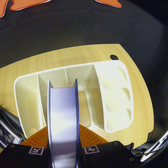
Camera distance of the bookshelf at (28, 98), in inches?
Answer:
10.9 inches
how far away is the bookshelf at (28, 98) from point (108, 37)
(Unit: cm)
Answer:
52.8 centimetres
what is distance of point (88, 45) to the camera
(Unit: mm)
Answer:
505 millimetres
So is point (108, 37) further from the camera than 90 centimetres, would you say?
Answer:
No
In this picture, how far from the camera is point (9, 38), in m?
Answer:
0.215 metres
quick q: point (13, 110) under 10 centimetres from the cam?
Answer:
No
